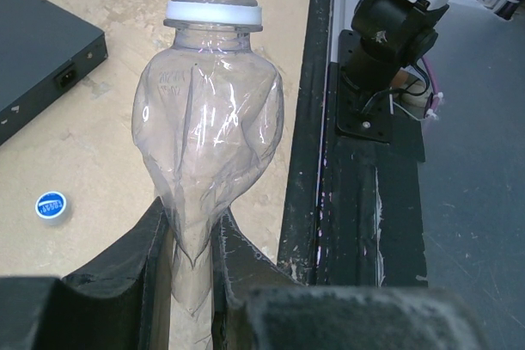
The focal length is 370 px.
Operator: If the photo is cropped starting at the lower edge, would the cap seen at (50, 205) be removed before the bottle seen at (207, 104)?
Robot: Yes.
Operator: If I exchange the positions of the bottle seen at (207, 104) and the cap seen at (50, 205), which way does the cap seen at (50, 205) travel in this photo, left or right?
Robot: Right.
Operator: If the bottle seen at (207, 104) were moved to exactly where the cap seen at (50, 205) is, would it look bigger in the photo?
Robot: No.
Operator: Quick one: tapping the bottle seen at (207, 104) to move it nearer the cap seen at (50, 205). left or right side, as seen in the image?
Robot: Right.
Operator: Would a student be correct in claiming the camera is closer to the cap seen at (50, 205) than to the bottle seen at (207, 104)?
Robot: No.
